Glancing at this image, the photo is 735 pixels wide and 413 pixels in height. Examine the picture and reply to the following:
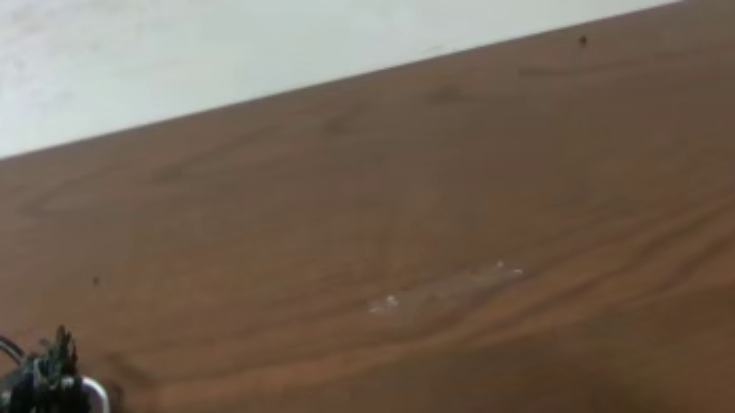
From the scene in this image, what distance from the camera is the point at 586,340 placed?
0.31m

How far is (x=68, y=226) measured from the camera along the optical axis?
50.9cm

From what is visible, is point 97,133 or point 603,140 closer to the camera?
point 603,140

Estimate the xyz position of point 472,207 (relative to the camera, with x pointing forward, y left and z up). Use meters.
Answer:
(0.416, -0.065, 0.000)

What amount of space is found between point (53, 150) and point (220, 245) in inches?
10.76

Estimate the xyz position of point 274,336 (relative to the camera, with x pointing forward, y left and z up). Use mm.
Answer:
(364, 47, -67)

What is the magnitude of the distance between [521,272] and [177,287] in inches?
7.98

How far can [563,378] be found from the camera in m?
0.30

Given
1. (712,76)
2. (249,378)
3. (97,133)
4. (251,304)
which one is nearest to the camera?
(249,378)

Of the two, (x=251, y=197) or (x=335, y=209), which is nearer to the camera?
(x=335, y=209)

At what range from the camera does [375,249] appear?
1.321 ft

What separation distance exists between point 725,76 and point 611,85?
8.0 cm

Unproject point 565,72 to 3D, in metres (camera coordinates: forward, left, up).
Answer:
(0.534, -0.160, 0.107)

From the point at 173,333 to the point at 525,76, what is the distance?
1.087ft

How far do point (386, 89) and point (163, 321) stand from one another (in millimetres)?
279

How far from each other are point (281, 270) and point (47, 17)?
0.32m

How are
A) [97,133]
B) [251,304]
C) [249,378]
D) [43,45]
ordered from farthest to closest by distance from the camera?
[97,133]
[43,45]
[251,304]
[249,378]

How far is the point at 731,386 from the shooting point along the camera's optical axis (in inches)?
10.81

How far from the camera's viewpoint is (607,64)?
52.9 centimetres

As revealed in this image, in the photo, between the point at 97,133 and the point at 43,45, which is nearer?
the point at 43,45

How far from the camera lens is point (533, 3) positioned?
1.961ft

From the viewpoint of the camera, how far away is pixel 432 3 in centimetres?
58.8

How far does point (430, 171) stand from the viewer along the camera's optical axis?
0.46 meters
